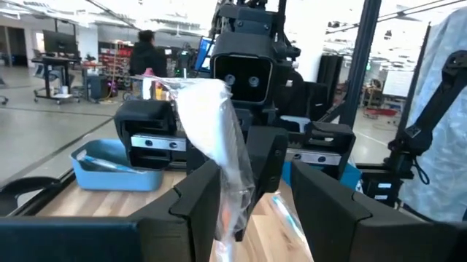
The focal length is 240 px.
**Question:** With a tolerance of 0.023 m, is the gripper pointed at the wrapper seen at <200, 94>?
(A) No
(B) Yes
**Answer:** A

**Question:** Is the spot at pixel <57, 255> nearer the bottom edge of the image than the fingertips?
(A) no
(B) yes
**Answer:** B

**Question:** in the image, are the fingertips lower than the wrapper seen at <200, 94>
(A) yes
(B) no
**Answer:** A

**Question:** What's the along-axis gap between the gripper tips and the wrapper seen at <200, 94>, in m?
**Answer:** 0.007 m

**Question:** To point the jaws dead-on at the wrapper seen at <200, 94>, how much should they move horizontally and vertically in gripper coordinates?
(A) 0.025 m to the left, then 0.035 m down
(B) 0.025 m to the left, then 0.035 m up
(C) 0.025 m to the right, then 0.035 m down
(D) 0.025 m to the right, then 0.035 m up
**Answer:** B

